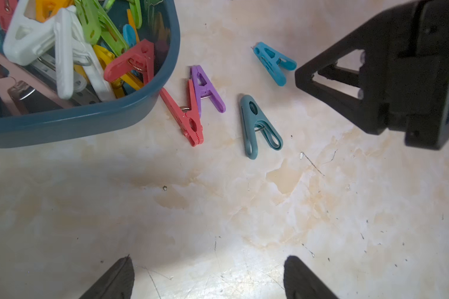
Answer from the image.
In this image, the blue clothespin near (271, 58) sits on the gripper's right.
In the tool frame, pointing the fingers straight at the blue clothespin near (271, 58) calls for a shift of 7.2 cm to the right and 8.3 cm up.
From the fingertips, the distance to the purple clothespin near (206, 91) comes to 14.0 cm.
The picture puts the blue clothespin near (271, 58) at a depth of 21.1 cm.
